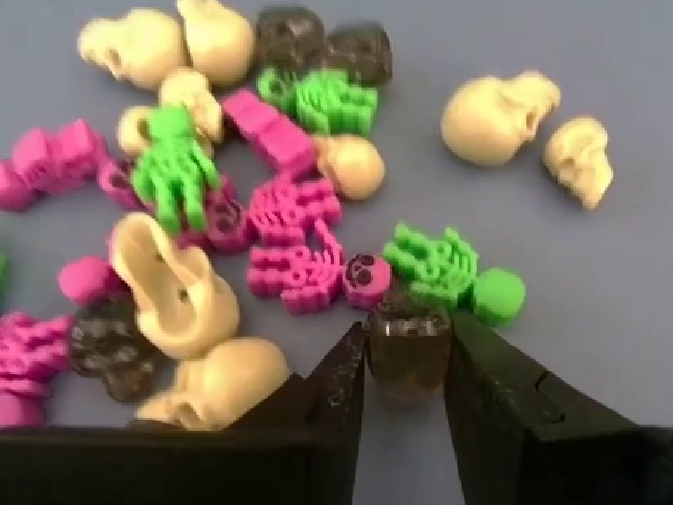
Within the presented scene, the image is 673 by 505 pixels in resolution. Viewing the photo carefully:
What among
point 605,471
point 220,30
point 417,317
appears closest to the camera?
point 605,471

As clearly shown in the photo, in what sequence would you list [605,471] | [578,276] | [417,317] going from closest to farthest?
[605,471]
[417,317]
[578,276]

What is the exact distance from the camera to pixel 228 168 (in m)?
0.138

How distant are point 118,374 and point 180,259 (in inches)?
1.13

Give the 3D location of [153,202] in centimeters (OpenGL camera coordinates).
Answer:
(-4.5, 1.2, -11.9)

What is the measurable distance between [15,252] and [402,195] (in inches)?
4.18

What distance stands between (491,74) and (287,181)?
0.076m

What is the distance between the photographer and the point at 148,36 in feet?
0.461

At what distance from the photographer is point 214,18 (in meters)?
0.141

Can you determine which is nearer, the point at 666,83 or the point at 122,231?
the point at 122,231

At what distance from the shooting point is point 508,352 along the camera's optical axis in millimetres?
84

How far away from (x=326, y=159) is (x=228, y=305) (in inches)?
1.83

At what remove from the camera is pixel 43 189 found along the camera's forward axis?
13.3cm

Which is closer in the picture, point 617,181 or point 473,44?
point 617,181

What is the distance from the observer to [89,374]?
0.103 m

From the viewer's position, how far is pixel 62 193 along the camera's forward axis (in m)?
0.136

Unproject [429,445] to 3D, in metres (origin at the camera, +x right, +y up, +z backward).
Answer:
(0.020, -0.042, -0.104)

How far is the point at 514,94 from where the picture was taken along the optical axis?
124mm

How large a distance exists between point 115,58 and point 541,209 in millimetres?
132

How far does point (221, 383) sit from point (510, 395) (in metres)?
0.055

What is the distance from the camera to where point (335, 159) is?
0.124m

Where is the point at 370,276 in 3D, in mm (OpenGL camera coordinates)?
(8, -6, -114)

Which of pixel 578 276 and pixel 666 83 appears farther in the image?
pixel 666 83
